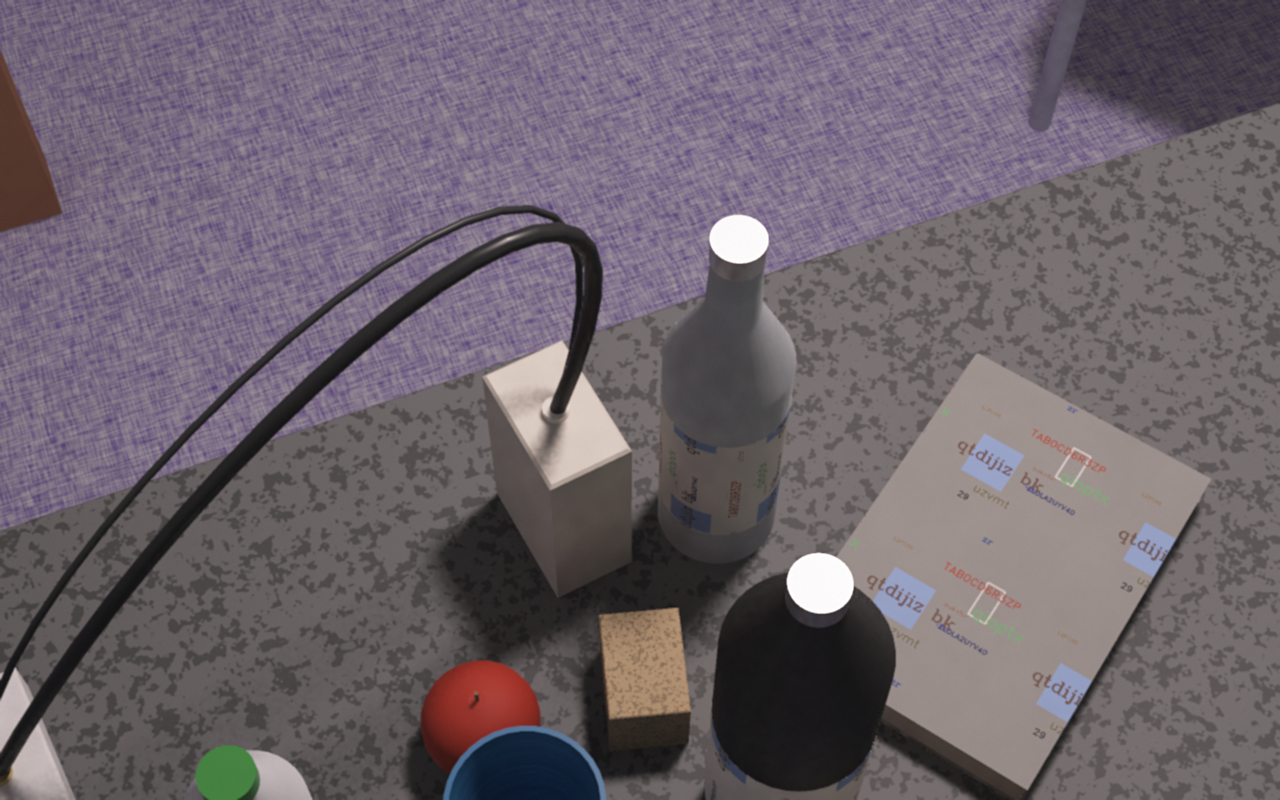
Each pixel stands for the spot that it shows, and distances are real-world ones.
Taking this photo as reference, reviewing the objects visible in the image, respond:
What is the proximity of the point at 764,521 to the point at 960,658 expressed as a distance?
0.147 metres

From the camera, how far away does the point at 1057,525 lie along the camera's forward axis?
1222 millimetres

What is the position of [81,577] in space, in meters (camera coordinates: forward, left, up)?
(1.231, 0.354, -0.112)

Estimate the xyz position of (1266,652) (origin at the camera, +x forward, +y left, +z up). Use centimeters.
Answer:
(120.9, -39.0, -15.7)

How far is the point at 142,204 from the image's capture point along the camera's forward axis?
7.809 ft

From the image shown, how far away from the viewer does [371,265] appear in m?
2.335

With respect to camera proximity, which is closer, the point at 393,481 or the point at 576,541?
the point at 576,541

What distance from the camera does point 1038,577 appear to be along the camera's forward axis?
1.204 meters

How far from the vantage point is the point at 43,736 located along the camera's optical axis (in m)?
1.142

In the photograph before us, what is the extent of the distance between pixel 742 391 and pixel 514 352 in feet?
4.006

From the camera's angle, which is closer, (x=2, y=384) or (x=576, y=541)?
(x=576, y=541)

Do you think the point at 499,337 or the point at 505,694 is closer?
the point at 505,694

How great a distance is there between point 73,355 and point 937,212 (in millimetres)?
1046

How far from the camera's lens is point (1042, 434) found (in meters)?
1.256

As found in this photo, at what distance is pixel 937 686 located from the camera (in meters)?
1.166

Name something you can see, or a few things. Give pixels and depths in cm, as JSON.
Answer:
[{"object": "box", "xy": [644, 679], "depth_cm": 114.1}, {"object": "book", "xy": [1011, 567], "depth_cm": 120.7}]

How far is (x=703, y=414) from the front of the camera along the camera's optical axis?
108.4cm

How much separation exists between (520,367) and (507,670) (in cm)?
17.8
